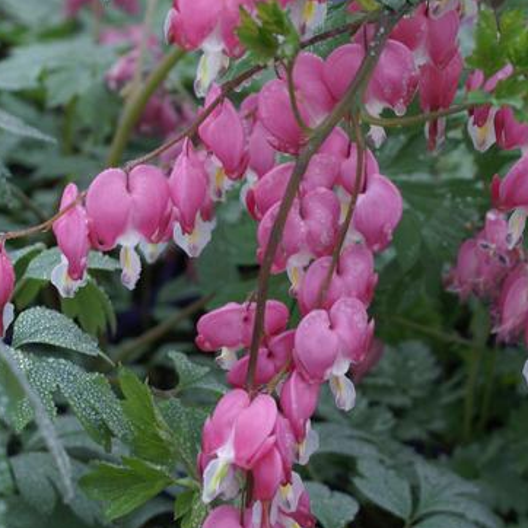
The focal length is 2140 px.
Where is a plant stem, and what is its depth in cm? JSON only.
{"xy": [296, 183], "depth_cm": 56.6}
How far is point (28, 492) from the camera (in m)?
0.717
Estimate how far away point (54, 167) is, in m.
0.934
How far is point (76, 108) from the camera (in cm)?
95.3
